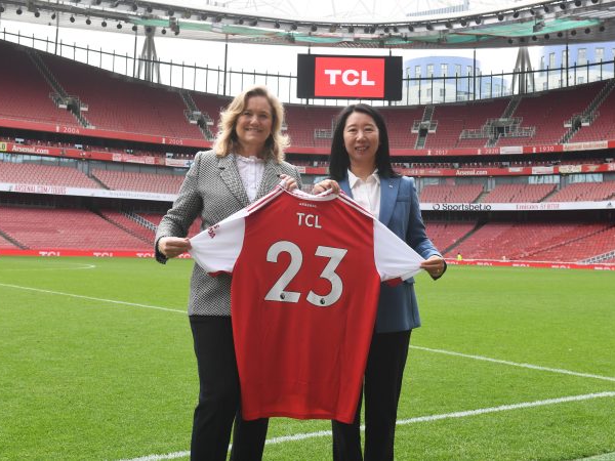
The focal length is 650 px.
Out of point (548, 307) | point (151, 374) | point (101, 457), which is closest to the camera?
point (101, 457)

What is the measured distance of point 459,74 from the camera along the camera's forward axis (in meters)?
68.3

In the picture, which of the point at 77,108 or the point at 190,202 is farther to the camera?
the point at 77,108

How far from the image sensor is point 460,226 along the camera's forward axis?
5306 centimetres

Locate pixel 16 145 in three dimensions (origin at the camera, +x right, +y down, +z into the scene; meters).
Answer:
(-20.71, -6.03, 46.34)

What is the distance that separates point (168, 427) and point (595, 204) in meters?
46.1

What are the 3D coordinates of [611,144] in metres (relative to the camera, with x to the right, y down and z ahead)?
(22.08, -6.22, 47.45)

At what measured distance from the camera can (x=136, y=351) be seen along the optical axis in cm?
771

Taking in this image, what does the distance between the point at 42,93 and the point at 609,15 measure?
40.0 metres

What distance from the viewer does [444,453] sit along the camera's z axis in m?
4.14

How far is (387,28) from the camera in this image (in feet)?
151

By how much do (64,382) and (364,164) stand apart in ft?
12.8

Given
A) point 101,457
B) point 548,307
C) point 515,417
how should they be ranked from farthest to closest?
point 548,307 > point 515,417 > point 101,457

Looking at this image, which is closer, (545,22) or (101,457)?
(101,457)

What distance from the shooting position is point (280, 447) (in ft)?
14.2

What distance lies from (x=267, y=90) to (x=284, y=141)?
32cm

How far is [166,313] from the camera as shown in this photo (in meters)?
11.7

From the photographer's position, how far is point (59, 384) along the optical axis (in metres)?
5.88

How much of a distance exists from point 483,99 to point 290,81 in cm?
1953

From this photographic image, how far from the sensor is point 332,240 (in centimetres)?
336

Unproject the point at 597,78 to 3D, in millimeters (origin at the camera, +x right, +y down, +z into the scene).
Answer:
(28721, -15098, 64761)

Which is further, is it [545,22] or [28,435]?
[545,22]

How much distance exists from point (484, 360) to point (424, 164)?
5058 centimetres
